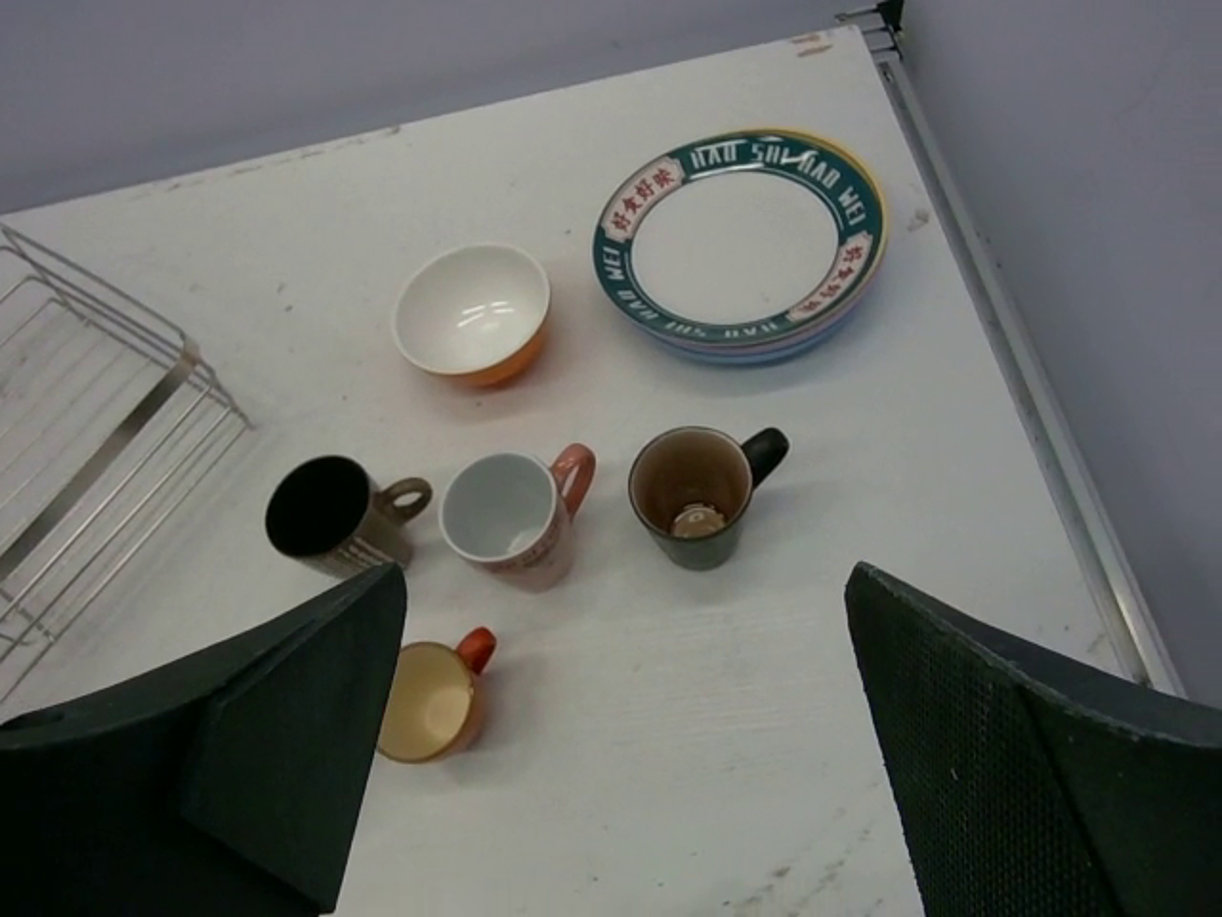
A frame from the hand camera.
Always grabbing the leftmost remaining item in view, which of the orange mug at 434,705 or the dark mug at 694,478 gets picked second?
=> the dark mug
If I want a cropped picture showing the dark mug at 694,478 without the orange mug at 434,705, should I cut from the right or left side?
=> left
